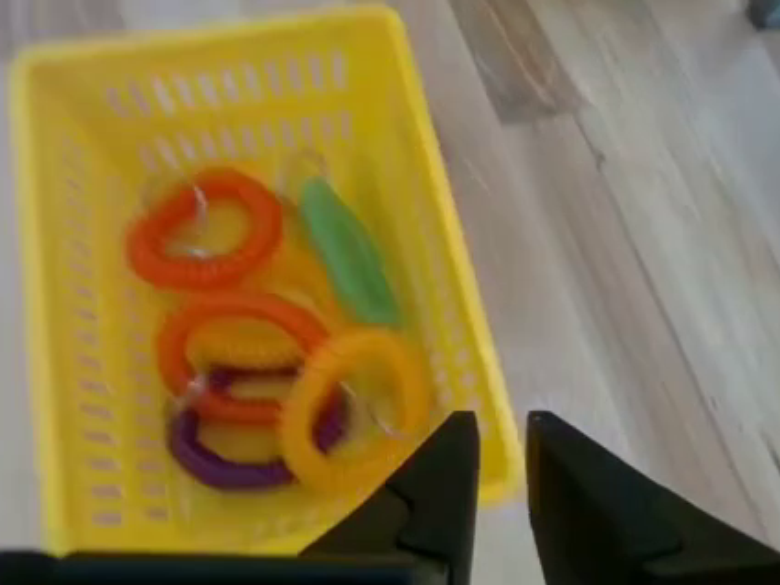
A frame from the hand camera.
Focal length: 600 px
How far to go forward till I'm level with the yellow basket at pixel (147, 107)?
Approx. 10.8 cm.

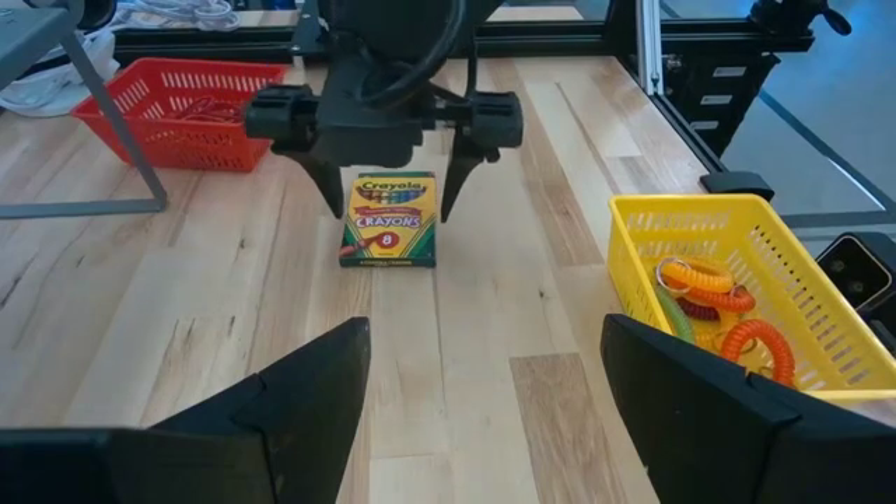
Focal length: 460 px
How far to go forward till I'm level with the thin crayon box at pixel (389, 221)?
Approx. 25.3 cm.

